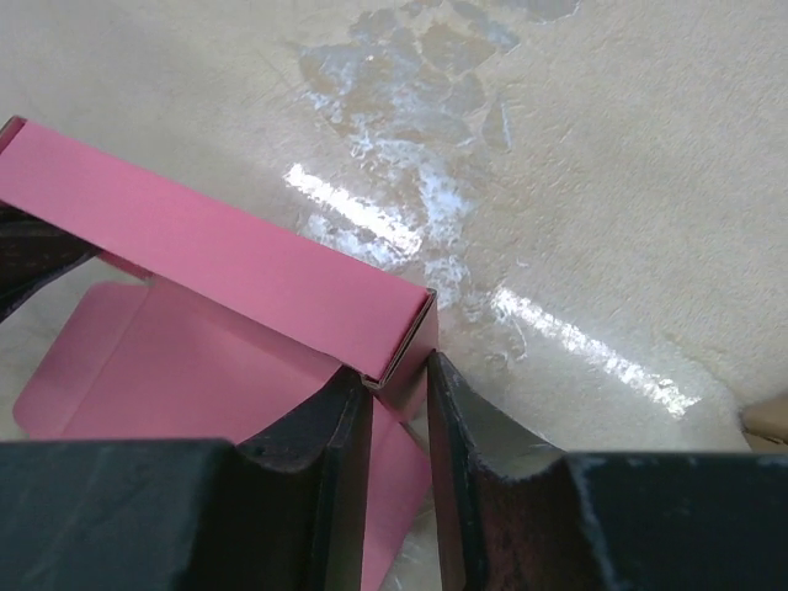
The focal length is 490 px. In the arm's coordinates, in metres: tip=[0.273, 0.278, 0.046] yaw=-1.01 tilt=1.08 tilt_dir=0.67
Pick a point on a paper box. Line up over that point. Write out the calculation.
Paper box: pixel (248, 313)
Where the gripper would land: (399, 361)
Error right in the image ≈ -0.026 m
Error up in the image ≈ 0.007 m
Image right, in the arm's axes = (cos(yaw), sin(yaw)) = (cos(-1.01), sin(-1.01)) = (0.532, -0.847)
Image up, in the arm's axes = (-sin(yaw), cos(yaw)) = (0.847, 0.532)
Move = error right · image right + error up · image up = -0.026 · (0.532, -0.847) + 0.007 · (0.847, 0.532) = (-0.008, 0.026) m
Target = tip + move = (0.273, 0.278) + (-0.008, 0.026) = (0.265, 0.304) m
Length of the move = √((-0.008)² + 0.026²) = 0.027 m
Lined up already (within 0.02 m)? 0.027 ≥ 0.02, so no
